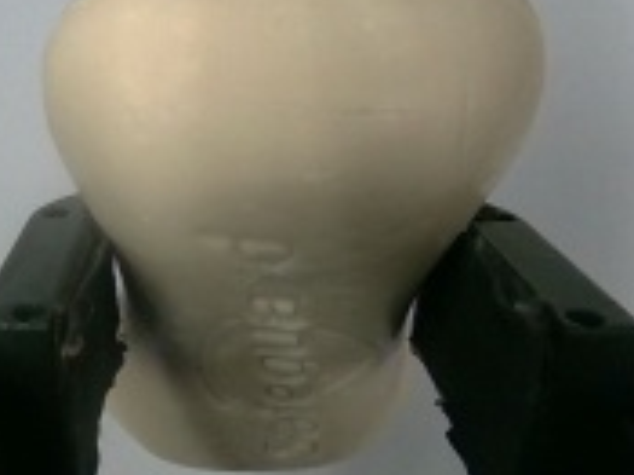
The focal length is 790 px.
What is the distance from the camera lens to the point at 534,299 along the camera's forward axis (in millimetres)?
80

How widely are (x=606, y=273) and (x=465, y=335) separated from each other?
0.496 feet

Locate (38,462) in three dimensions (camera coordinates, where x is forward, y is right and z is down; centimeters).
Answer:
(7.0, -2.6, 2.1)

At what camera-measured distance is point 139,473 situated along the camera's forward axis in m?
0.211

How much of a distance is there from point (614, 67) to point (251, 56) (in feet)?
0.620

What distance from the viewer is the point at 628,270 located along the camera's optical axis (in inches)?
9.11

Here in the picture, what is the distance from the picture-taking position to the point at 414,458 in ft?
0.736

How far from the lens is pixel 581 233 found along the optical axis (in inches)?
8.98

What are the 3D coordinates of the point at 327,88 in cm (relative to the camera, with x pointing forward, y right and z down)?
(6.1, 0.1, -1.1)

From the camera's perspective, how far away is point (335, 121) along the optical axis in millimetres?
62

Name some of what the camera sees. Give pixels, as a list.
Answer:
- soap (295, 183)

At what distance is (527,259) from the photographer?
0.287 feet

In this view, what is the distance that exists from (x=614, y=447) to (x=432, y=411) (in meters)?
0.150

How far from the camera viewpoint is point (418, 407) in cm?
22.3
